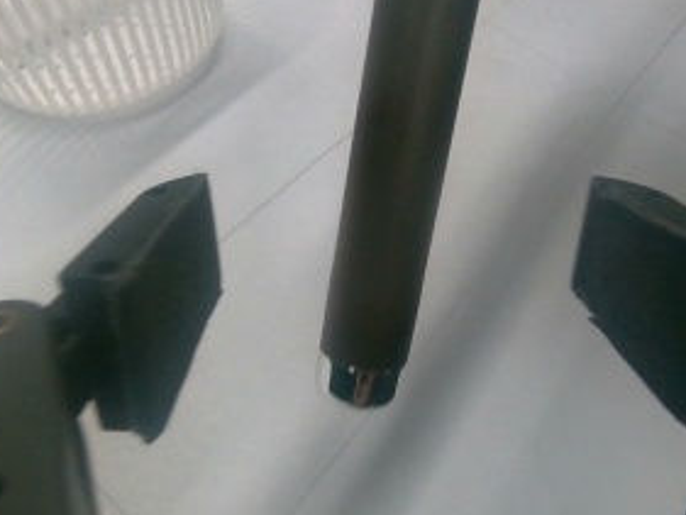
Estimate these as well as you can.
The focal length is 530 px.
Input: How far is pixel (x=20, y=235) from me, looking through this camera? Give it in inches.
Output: 8.6 inches
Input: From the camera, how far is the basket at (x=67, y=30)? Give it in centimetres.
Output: 20.5 centimetres
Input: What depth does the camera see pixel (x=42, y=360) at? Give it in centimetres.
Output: 6.8 centimetres
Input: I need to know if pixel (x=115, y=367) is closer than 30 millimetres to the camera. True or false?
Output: false
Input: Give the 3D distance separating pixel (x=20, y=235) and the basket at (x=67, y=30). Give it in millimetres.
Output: 82 millimetres
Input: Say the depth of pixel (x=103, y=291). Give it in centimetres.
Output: 7.6 centimetres
